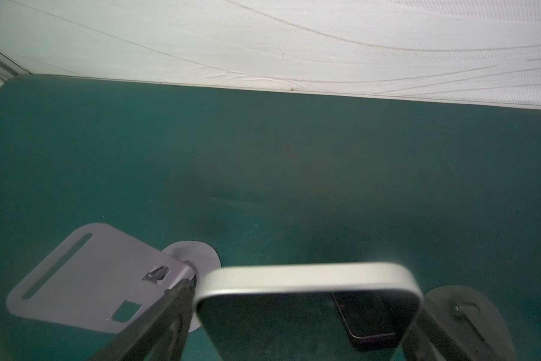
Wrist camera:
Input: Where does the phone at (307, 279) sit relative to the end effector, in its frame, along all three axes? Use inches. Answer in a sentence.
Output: The fingertips need to go 0.2 in right, 1.4 in up and 0.9 in back.
